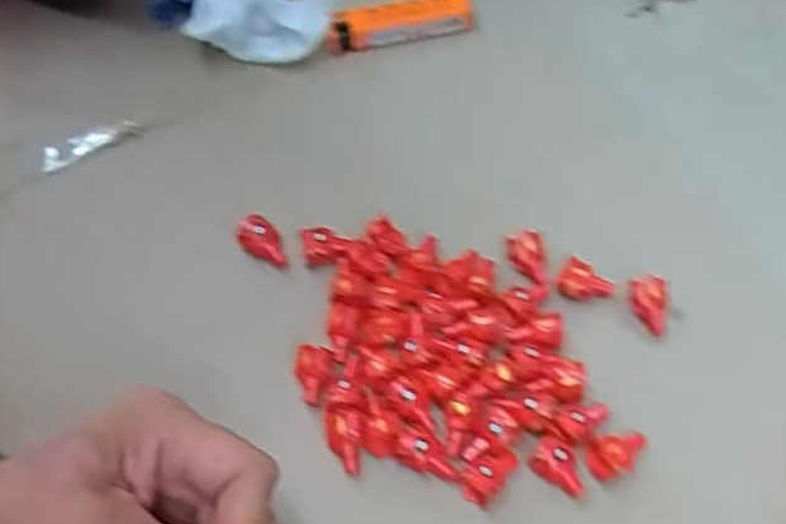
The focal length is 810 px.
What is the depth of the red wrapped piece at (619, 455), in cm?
32.7
